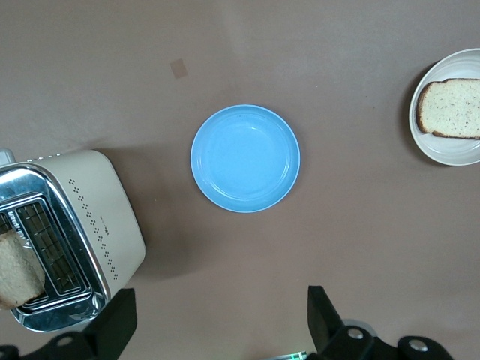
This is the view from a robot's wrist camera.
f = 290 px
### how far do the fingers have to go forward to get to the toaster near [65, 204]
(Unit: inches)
8.9 in.

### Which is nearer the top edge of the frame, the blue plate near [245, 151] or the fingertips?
The blue plate near [245, 151].

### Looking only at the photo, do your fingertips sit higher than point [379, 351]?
Yes.

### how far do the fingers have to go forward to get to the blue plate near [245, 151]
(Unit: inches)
15.1 in.

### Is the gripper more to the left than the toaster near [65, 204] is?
No.

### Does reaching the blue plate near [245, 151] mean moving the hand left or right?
Right.

